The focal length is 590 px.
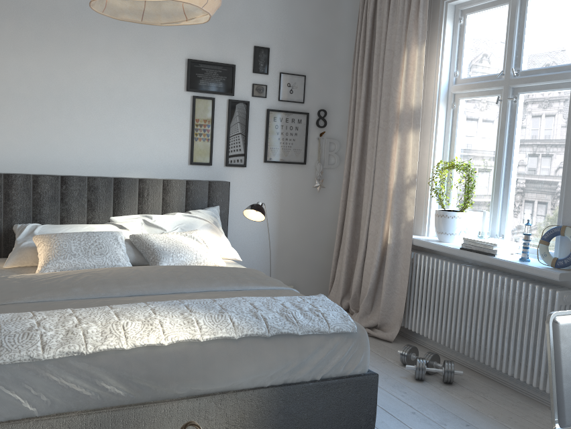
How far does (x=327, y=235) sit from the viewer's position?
4996 millimetres

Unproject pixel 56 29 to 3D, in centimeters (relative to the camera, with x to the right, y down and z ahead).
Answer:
(-151, -121, 393)

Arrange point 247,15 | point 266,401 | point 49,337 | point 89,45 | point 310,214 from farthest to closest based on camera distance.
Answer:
1. point 310,214
2. point 247,15
3. point 89,45
4. point 266,401
5. point 49,337

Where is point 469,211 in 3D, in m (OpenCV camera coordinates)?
(1.23, -0.02, 3.99)

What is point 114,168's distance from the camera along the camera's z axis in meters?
4.19

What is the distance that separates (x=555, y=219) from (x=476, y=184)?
66 cm

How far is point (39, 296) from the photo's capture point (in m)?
2.69

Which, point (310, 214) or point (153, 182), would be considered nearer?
point (153, 182)

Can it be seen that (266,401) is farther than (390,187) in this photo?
No

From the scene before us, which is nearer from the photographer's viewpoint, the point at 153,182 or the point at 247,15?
the point at 153,182

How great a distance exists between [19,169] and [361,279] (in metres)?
2.50

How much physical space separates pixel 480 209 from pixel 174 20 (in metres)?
2.80

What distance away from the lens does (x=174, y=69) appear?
4287 millimetres

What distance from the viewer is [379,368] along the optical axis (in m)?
3.63

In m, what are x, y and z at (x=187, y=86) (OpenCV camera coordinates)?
(-0.71, -0.93, 4.33)

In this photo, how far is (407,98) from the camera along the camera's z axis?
4.02 m

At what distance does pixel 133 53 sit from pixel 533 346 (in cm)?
316

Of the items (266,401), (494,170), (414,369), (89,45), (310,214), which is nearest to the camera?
(266,401)

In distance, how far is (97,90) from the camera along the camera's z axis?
13.4ft

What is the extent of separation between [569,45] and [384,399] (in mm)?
2193

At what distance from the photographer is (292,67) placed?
185 inches

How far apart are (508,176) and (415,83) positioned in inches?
33.8

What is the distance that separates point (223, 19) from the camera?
4.40 meters
